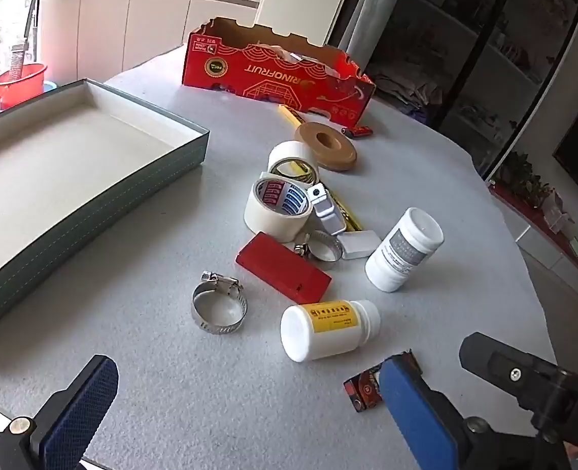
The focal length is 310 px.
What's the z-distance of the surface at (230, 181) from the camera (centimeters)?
29.3 cm
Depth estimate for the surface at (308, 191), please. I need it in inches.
10.2 in
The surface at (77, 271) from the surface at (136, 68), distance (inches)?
16.8 in
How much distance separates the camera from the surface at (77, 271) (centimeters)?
17.4 cm
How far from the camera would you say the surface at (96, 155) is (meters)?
0.250 m
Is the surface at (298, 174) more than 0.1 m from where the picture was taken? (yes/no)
yes
